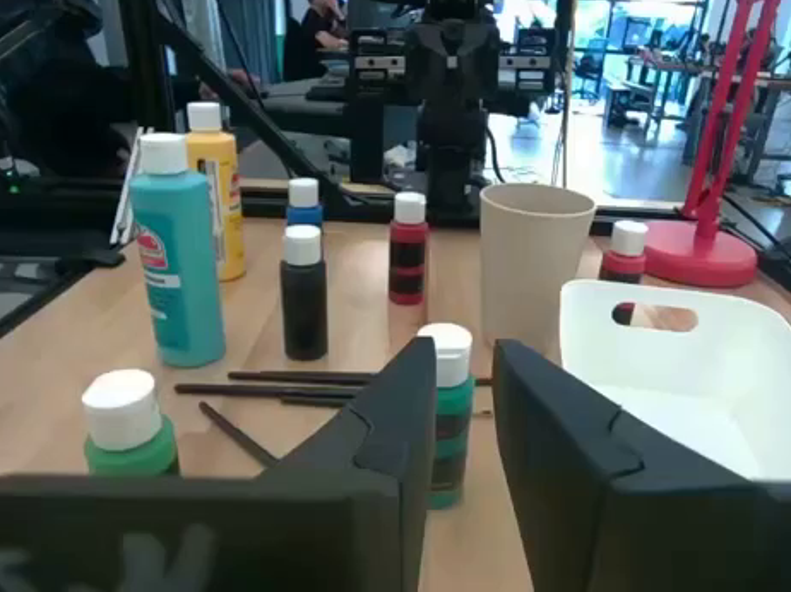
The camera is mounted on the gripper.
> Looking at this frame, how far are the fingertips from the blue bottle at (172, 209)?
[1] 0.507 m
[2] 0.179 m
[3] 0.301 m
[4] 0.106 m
[3] 0.301 m
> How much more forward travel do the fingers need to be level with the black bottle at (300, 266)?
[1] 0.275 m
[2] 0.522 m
[1] 0.275 m
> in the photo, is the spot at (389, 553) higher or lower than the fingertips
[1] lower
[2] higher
[1] lower
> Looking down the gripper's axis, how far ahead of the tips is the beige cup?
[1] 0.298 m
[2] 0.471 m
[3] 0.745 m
[1] 0.298 m
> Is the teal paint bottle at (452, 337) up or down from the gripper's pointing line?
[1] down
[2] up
[1] down
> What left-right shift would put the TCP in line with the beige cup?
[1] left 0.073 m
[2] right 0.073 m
[2] right 0.073 m
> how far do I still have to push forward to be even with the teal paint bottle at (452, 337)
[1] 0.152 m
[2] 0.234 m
[1] 0.152 m
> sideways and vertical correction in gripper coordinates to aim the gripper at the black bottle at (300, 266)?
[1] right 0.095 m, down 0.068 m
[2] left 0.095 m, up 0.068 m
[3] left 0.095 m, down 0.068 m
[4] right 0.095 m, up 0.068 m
[3] left 0.095 m, down 0.068 m
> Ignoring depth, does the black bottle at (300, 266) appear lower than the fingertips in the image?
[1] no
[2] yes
[1] no
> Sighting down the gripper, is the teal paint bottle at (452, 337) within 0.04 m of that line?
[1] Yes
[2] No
[2] No
